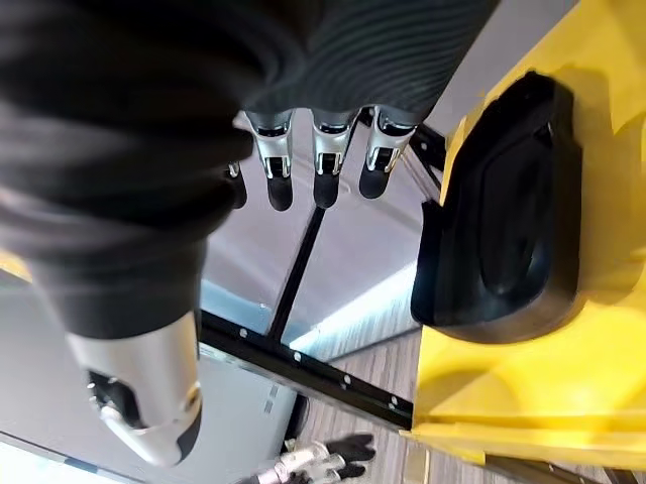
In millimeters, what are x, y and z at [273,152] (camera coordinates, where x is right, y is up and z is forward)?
(-17, 52, 158)

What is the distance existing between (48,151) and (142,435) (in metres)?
0.086

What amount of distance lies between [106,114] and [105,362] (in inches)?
2.23

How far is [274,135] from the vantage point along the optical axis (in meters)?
0.146

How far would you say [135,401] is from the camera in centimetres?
8.6

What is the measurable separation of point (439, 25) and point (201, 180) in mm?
56

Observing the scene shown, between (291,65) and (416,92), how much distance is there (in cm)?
3.6

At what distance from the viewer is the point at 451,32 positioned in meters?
0.065

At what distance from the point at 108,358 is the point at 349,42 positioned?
3.39 inches

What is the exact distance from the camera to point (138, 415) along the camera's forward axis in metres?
0.090

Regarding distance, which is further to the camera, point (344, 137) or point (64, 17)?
point (344, 137)

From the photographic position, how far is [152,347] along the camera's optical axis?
0.075 meters

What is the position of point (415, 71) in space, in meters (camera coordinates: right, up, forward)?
(0.025, 0.043, 0.074)

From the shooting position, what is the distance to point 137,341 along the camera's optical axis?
0.235 ft

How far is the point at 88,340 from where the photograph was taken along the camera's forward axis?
0.069 metres

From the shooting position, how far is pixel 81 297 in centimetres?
6.2

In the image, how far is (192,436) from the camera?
0.359ft

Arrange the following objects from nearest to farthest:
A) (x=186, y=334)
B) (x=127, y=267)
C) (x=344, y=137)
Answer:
(x=127, y=267) → (x=186, y=334) → (x=344, y=137)

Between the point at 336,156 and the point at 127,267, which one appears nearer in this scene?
the point at 127,267

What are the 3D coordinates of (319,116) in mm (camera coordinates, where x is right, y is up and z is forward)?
(5, 59, 134)

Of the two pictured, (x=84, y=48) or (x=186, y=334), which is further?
(x=186, y=334)

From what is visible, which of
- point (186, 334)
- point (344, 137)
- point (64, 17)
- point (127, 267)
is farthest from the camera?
point (344, 137)
